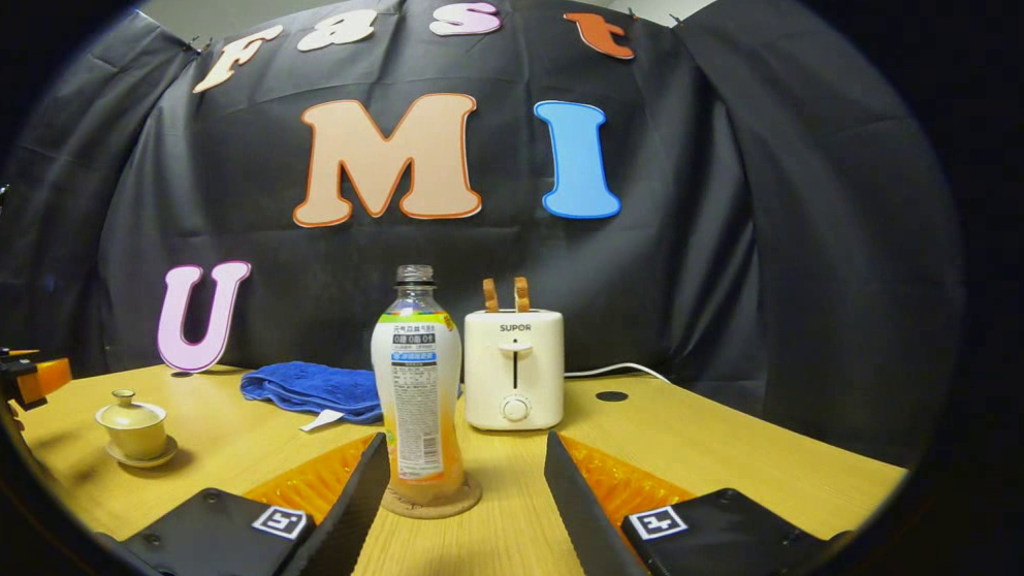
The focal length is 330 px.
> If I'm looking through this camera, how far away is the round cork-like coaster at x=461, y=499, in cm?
24.3 cm or so.
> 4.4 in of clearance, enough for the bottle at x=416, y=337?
yep
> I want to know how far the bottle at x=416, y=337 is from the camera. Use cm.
Around 21.8 cm.
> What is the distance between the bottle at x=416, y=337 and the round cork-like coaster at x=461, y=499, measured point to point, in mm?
That's roughly 174 mm.
